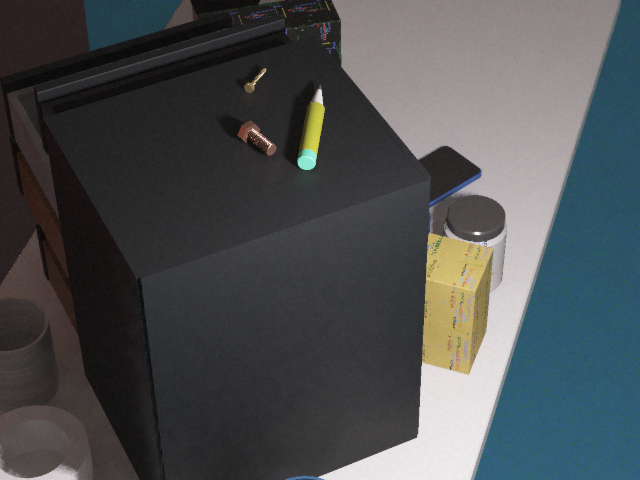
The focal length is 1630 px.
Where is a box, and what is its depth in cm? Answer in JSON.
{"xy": [455, 302], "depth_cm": 171.7}
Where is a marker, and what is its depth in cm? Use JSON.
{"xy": [311, 132], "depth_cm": 149.5}
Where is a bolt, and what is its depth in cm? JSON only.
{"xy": [256, 138], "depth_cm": 149.5}
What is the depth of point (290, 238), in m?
1.44
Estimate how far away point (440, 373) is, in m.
1.79
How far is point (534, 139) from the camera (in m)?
2.07
